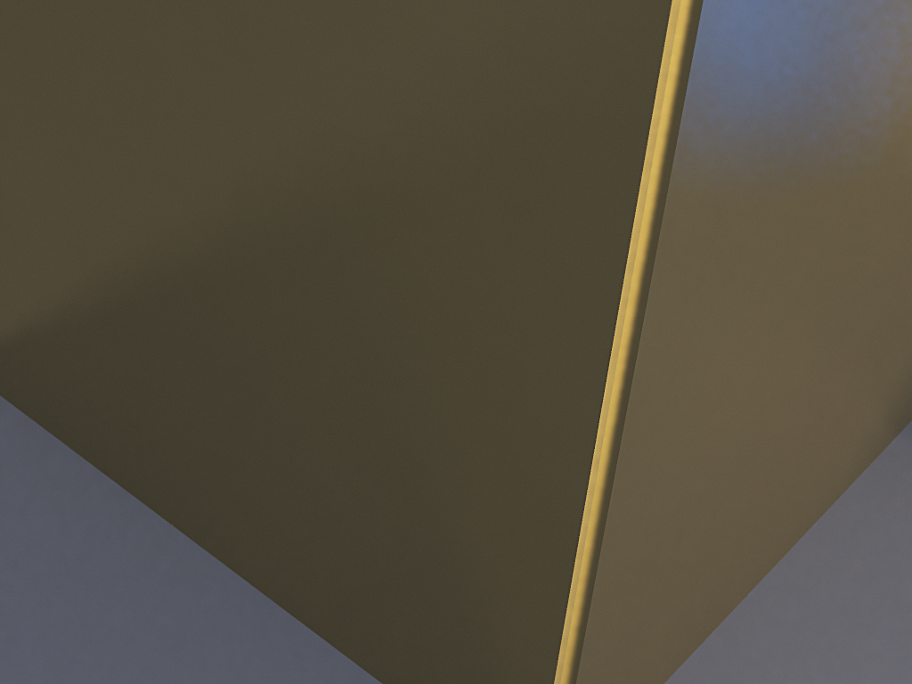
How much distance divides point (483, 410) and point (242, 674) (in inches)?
6.51

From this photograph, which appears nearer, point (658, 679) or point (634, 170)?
point (634, 170)

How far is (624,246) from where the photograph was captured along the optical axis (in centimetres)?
46.5

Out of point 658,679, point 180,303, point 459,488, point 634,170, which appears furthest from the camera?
point 658,679

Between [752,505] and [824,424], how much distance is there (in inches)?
1.54

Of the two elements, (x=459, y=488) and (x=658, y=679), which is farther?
(x=658, y=679)

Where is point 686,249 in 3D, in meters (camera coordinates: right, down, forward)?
(0.053, -0.021, 0.478)

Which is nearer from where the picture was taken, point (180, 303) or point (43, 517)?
point (180, 303)

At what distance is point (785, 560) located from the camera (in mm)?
702

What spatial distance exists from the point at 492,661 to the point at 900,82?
201mm

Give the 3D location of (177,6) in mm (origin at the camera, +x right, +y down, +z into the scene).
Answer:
(-70, -85, 528)

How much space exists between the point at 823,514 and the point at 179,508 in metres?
0.219

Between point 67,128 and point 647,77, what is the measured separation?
0.225 metres

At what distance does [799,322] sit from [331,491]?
144mm

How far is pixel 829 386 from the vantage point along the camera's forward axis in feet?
2.089

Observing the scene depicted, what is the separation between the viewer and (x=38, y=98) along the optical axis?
1.967 ft

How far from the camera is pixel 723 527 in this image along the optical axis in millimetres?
625

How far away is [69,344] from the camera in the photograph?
0.672 meters

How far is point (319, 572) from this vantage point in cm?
64.5

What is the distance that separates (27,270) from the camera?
0.663 metres

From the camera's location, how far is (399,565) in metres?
0.610

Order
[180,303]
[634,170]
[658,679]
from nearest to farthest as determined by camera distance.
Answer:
[634,170], [180,303], [658,679]

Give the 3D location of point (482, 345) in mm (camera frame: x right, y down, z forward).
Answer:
(7, 1, 521)
